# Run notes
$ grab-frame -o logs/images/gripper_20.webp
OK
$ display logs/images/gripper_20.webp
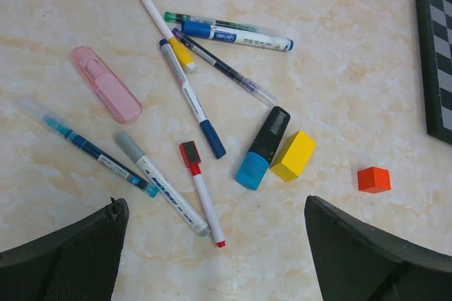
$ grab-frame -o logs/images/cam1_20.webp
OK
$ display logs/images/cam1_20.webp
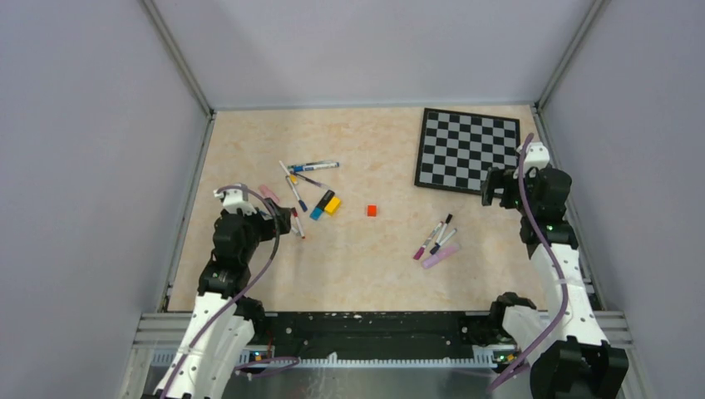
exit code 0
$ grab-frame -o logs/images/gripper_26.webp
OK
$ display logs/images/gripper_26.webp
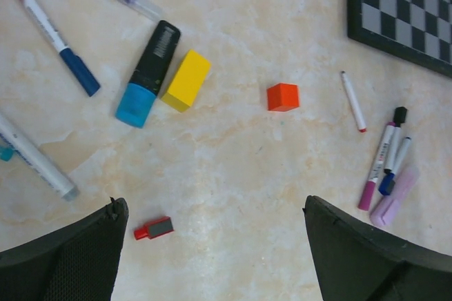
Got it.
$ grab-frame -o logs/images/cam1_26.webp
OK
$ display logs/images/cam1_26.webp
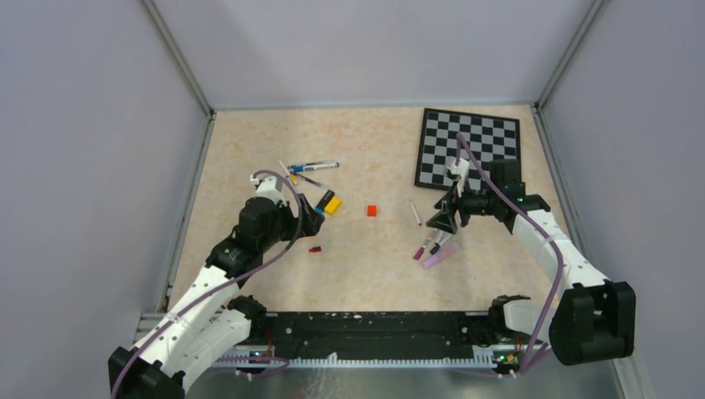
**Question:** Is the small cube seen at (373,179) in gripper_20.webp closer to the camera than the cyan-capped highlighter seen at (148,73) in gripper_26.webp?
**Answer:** Nope

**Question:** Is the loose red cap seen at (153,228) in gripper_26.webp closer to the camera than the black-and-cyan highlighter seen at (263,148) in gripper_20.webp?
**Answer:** Yep

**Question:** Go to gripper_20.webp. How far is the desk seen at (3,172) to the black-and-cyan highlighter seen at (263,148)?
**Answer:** 23.4 cm

